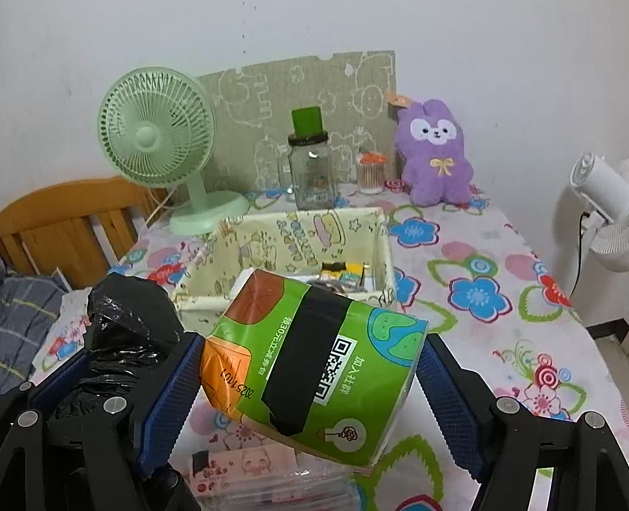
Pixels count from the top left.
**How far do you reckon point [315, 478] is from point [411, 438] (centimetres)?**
about 8.7 centimetres

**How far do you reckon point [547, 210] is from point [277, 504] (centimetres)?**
about 87.8 centimetres

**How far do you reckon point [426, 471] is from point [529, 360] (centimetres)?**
about 15.7 centimetres

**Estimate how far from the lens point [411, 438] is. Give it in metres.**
about 0.235 metres

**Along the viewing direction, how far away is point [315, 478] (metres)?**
about 0.199 metres

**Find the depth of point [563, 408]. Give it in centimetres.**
about 21.4 centimetres

